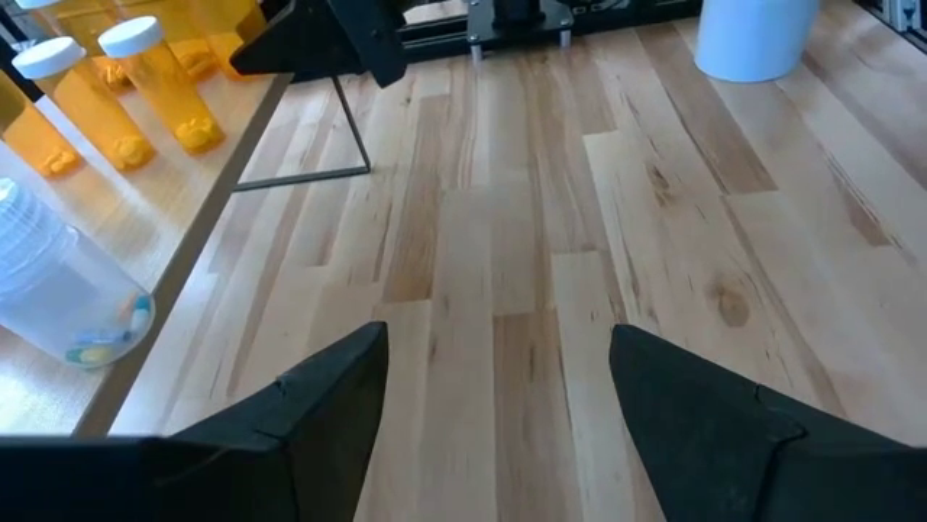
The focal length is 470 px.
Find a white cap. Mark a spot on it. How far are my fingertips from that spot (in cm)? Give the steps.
Where the fingertips would meet: at (510, 347), depth ~ 11.0 cm
White cap: at (133, 36), depth ~ 20.7 cm
Ahead = object depth - fingertip depth = 20.7 - 11.0 = 9.7 cm
Right of the fingertips ~ -15.9 cm
Down from the fingertips ~ -12.1 cm
Total distance = sqrt(ahead**2 + right**2 + down**2) = sqrt(9.7**2 + (-15.9)**2 + (-12.1)**2) = 22.2 cm
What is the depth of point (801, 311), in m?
0.288
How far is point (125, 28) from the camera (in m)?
0.213
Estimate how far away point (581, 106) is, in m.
0.471
